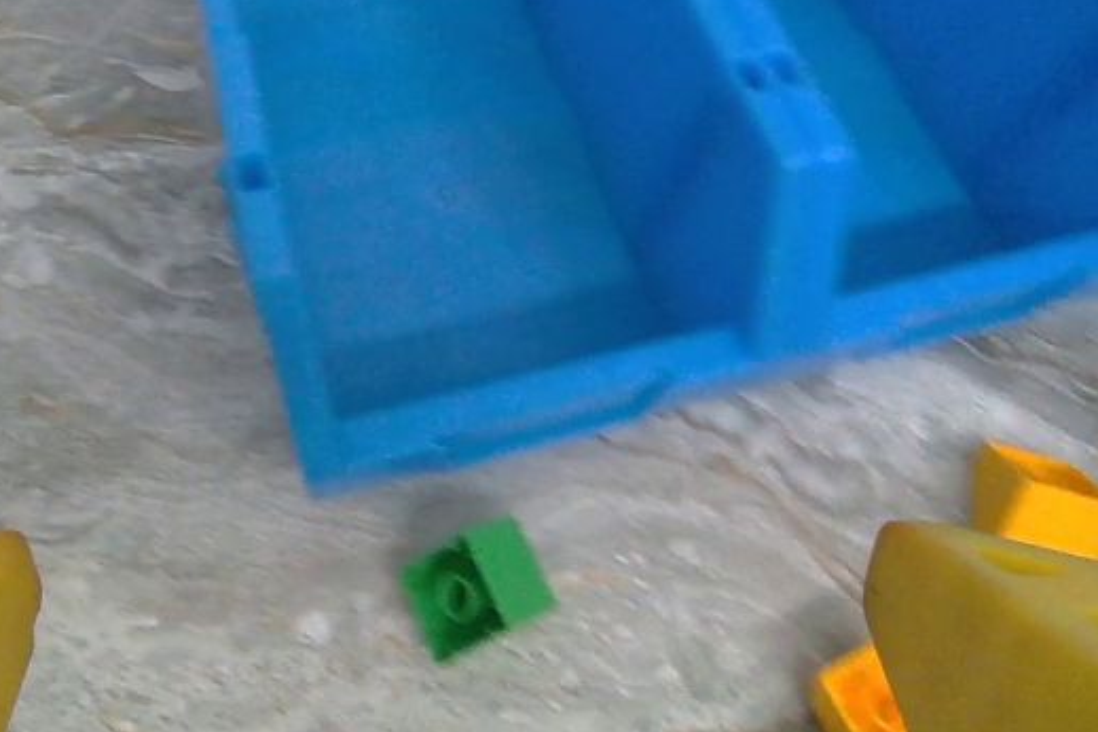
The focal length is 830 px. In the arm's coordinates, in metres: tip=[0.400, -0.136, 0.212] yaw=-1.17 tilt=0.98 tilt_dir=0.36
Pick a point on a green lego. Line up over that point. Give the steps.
Green lego: at (479, 587)
Going straight down, the gripper lands at: (414, 686)
Error right in the image ≈ 0.019 m
Error up in the image ≈ 0.027 m
Image right, in the arm's axes = (cos(yaw), sin(yaw)) = (cos(-1.17), sin(-1.17)) = (0.390, -0.921)
Image up, in the arm's axes = (-sin(yaw), cos(yaw)) = (0.921, 0.390)
Move = error right × image right + error up × image up = 0.019 × (0.390, -0.921) + 0.027 × (0.921, 0.390) = (0.032, -0.007) m
New position = tip + move = (0.400, -0.136) + (0.032, -0.007) = (0.432, -0.143) m
Distance to move = √(0.032² + (-0.007)²) = 0.033 m
Lined up before the move (within 0.02 m)? 0.033 ≥ 0.02, so no
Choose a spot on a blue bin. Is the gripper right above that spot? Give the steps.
Blue bin: at (659, 79)
Going straight down, the gripper lands at: (414, 686)
Error right in the image ≈ 0.076 m
Error up in the image ≈ 0.173 m
Image right, in the arm's axes = (cos(yaw), sin(yaw)) = (cos(-1.17), sin(-1.17)) = (0.390, -0.921)
Image up, in the arm's axes = (-sin(yaw), cos(yaw)) = (0.921, 0.390)
Move = error right × image right + error up × image up = 0.076 × (0.390, -0.921) + 0.173 × (0.921, 0.390) = (0.189, -0.003) m
New position = tip + move = (0.400, -0.136) + (0.189, -0.003) = (0.589, -0.139) m
Distance to move = √(0.189² + (-0.003)²) = 0.189 m
Lined up (within 0.02 m)? 0.189 ≥ 0.02, so no
